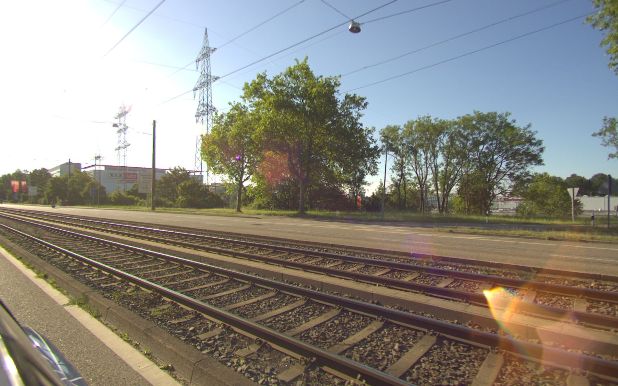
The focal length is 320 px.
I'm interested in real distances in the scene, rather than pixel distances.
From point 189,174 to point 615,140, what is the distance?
74508 mm

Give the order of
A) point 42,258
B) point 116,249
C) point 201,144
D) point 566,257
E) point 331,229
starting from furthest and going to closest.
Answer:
1. point 201,144
2. point 331,229
3. point 116,249
4. point 566,257
5. point 42,258

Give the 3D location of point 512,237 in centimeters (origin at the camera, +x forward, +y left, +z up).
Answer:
(1461, -949, -201)

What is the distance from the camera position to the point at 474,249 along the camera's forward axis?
987 cm

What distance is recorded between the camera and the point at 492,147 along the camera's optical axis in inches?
1926

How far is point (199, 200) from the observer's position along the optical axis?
196 ft

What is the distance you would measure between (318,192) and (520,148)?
93.0ft

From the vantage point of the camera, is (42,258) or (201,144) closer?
(42,258)

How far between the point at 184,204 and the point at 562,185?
7582 centimetres

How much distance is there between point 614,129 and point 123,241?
6360 centimetres

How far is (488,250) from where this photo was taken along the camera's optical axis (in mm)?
9844

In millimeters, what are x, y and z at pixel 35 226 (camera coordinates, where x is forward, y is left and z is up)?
(18940, 15861, -2006)

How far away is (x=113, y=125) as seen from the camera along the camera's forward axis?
104 feet

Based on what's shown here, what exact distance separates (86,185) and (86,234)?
6886 centimetres

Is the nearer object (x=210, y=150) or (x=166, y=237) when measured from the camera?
(x=166, y=237)

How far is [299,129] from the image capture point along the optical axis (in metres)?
28.5

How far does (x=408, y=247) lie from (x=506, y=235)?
7.73m

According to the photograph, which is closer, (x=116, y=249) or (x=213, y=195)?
(x=116, y=249)

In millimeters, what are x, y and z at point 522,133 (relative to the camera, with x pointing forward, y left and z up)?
(40289, -27418, 7134)

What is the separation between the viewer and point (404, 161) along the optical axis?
154 ft

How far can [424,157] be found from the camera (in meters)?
47.7

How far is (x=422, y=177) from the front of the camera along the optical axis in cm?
4497

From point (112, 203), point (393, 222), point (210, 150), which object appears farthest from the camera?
point (112, 203)
